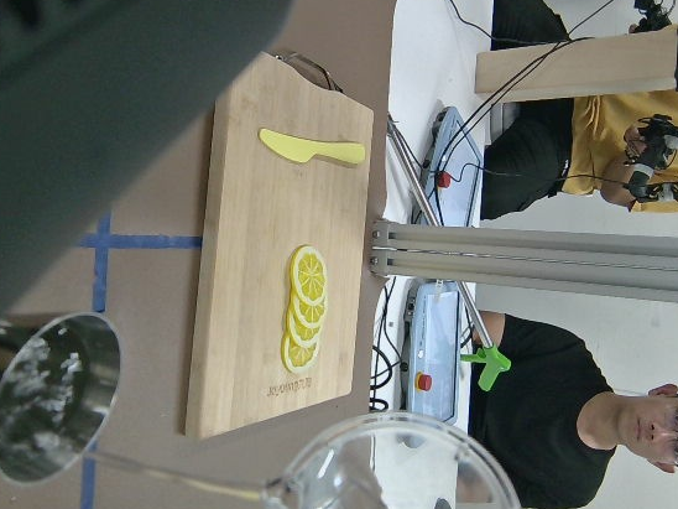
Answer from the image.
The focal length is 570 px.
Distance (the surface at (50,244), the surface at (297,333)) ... 47 centimetres
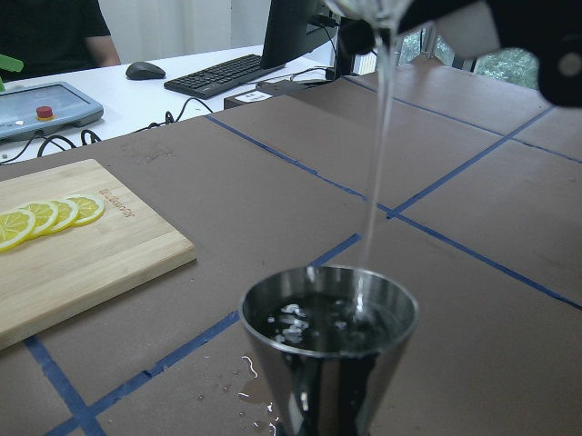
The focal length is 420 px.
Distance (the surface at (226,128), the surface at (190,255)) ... 35 centimetres
